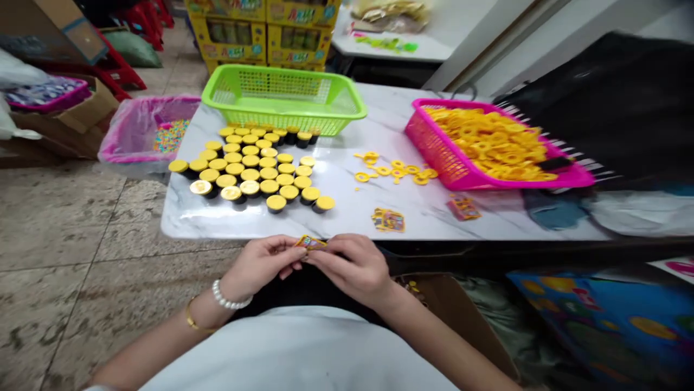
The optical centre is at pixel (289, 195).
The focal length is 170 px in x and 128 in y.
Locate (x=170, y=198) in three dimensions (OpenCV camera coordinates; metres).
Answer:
(-0.213, 0.008, 0.302)

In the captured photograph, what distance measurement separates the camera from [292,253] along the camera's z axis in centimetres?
23.1

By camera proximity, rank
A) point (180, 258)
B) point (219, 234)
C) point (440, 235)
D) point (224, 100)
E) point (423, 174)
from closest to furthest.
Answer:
point (219, 234) → point (440, 235) → point (423, 174) → point (224, 100) → point (180, 258)

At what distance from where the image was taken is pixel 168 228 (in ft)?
0.918

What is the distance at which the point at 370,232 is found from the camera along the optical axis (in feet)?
1.002

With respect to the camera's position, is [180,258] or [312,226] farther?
[180,258]

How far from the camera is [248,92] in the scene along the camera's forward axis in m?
0.489

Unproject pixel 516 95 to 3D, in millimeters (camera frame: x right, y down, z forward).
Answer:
(604, -350, 448)

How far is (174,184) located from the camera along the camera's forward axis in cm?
32.1

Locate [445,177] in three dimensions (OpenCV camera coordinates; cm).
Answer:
(35.8, -5.4, 38.6)

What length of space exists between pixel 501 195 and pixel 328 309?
1.726 feet

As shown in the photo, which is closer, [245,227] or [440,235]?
[245,227]

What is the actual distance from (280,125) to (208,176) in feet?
0.754

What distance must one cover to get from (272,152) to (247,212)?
15.8 cm

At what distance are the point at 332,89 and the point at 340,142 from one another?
23.0 cm

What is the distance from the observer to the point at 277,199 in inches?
10.80

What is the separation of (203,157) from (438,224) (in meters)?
0.481

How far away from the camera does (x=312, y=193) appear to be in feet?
0.946

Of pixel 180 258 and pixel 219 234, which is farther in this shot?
pixel 180 258

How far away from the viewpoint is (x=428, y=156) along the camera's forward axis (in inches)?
16.40

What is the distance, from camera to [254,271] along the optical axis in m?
0.211

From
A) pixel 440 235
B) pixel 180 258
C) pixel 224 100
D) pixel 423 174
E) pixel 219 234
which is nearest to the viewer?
pixel 219 234

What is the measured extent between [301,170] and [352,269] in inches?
8.47
